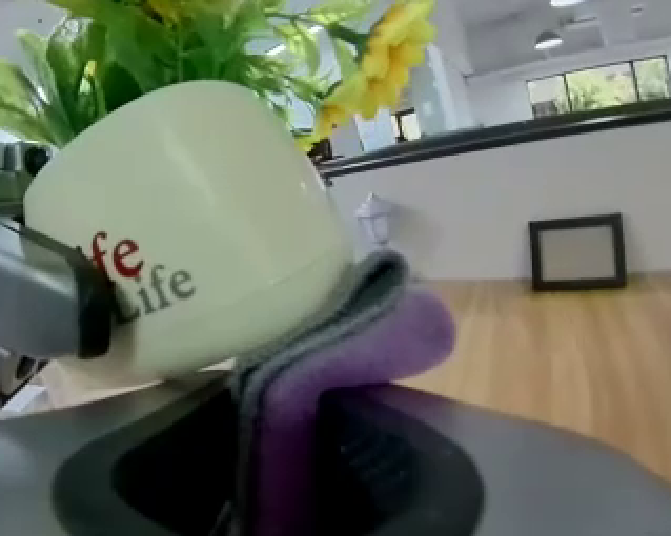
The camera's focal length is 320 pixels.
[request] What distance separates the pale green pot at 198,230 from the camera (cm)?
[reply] Along the camera's viewing axis, the pale green pot at 198,230 is 6.7 cm out.
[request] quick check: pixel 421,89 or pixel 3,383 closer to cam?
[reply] Comparing pixel 421,89 and pixel 3,383, the smaller distance from the camera belongs to pixel 3,383.
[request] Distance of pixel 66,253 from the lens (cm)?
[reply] The z-distance from the camera to pixel 66,253 is 6.2 cm.
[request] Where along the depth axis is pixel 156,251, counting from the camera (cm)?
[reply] Pixel 156,251 lies at roughly 6.6 cm from the camera.
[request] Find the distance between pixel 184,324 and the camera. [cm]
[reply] Judging by eye, pixel 184,324 is 7.0 cm from the camera.
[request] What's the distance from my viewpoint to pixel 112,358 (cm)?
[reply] Measured from the camera, pixel 112,358 is 7.1 cm away.
